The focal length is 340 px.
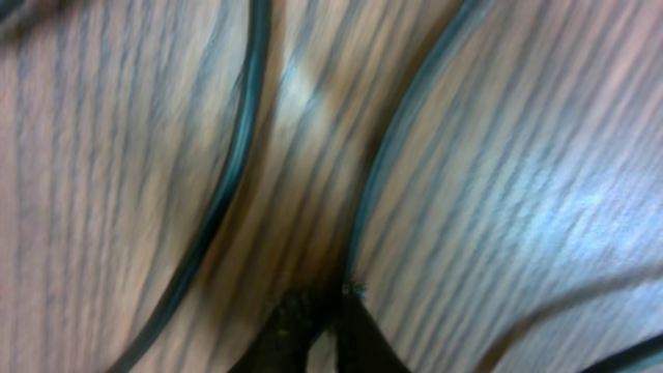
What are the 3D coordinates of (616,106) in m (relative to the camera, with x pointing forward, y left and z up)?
(0.078, -0.068, 0.018)

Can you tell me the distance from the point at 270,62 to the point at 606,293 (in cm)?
10.7

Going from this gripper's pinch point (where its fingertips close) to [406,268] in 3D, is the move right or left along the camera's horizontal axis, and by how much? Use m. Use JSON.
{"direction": "right", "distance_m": 0.022}

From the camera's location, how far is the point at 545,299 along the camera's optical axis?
0.091 metres

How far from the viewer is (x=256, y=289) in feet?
0.319

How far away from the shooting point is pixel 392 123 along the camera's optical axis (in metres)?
0.083

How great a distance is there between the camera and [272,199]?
0.295 feet

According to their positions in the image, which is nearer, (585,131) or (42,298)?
(585,131)

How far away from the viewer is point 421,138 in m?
0.083

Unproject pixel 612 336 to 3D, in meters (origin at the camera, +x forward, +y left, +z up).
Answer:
(0.092, -0.079, -0.042)

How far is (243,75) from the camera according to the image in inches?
3.25

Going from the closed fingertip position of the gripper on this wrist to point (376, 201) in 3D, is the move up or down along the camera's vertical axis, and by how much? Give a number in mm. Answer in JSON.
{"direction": "up", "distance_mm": 31}

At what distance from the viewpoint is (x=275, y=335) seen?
0.066 m

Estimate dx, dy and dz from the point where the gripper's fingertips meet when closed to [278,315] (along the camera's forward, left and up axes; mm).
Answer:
(4, 15, -3)

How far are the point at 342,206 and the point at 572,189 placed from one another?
58 mm

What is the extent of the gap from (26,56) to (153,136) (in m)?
0.037

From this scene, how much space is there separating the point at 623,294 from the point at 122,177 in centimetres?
13.9

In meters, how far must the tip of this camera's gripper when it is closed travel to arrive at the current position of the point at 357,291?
0.010

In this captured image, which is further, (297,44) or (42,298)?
(42,298)

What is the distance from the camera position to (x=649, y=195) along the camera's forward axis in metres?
0.082

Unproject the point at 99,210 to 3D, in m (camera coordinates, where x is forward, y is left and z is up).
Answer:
(0.095, 0.065, -0.007)

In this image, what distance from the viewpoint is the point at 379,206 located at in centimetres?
8.8

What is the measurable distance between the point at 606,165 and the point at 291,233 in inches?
3.18

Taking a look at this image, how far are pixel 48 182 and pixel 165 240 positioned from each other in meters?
0.036
